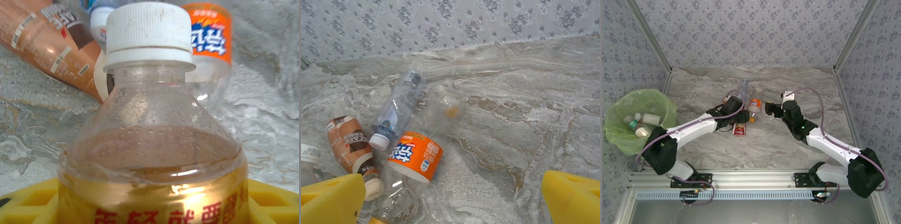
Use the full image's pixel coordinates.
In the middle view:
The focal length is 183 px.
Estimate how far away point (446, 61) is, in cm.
47.8
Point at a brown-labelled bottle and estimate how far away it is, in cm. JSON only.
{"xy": [350, 142], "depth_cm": 30.3}
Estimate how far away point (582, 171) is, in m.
0.245
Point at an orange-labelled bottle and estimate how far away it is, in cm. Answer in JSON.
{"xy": [414, 156], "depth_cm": 24.3}
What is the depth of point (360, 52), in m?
0.617
